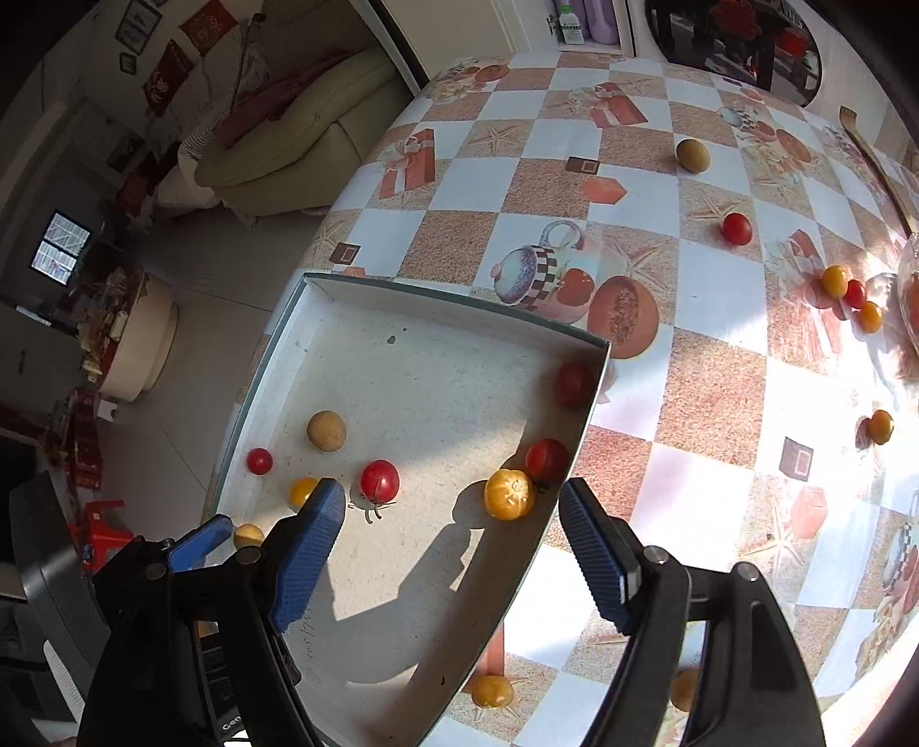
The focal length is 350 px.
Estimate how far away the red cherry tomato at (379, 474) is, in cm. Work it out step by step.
Real span ≈ 2.4 cm
Edge pixels: (379, 459), (379, 503)
Span in the image = 503 − 459 = 44 px
Depth = focal length × real span / span in the image = 350 × 2.4 / 44 = 19.1 cm
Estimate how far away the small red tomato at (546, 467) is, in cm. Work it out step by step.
Real span ≈ 2.1 cm
Edge pixels: (544, 483), (550, 438)
Span in the image = √((550 − 544)² + (483 − 438)²) = 45 px
Depth = focal length × real span / span in the image = 350 × 2.1 / 45 = 16.3 cm
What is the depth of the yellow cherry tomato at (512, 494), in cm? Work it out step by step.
Real span ≈ 2.4 cm
Edge pixels: (483, 494), (535, 494)
Span in the image = 535 − 483 = 52 px
Depth = focal length × real span / span in the image = 350 × 2.4 / 52 = 16.2 cm
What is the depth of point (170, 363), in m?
1.493
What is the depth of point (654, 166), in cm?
19.4
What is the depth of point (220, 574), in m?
0.064
